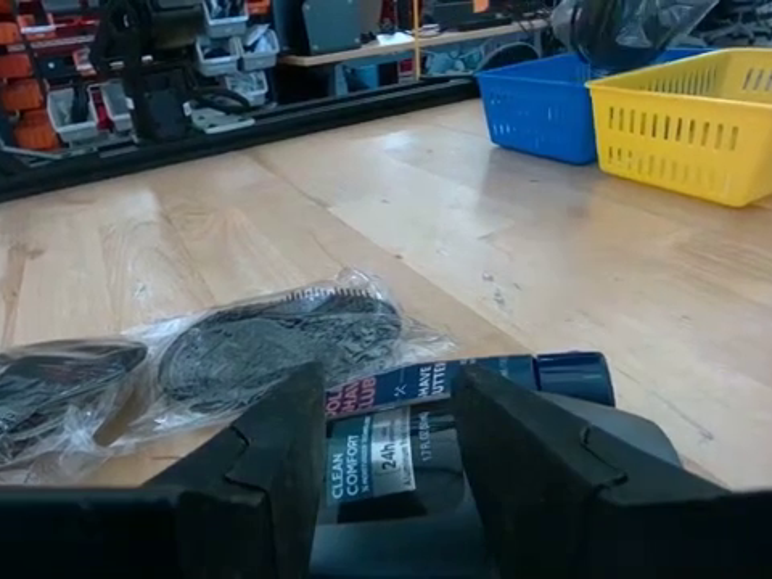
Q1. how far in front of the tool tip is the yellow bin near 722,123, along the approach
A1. About 178 mm along the axis.

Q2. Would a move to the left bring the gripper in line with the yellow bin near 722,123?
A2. No.

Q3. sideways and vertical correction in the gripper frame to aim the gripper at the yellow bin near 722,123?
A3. Shift 181 mm right and 45 mm up.

